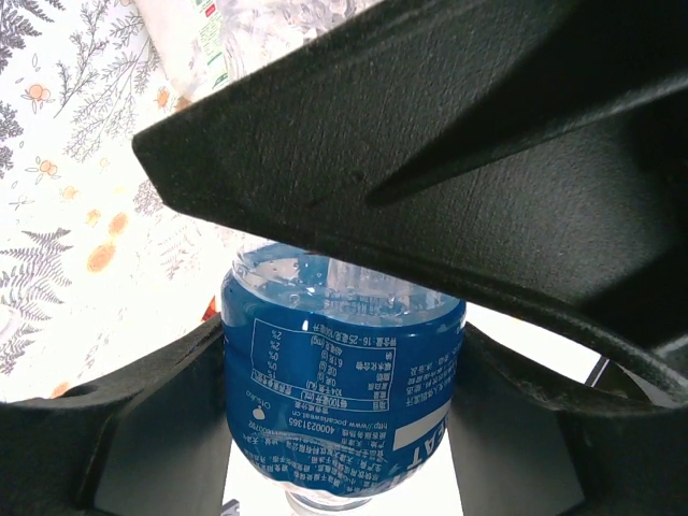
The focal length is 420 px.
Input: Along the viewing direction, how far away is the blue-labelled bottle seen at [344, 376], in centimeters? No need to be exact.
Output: 9 centimeters.
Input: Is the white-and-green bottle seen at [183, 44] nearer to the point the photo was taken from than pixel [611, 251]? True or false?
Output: False.
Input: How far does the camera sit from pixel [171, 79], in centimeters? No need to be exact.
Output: 42 centimeters.
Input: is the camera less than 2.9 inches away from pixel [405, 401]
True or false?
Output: False.
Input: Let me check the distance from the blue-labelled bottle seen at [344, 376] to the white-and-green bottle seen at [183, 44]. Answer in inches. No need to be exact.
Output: 15 inches.
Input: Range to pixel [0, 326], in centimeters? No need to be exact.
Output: 37 centimeters.
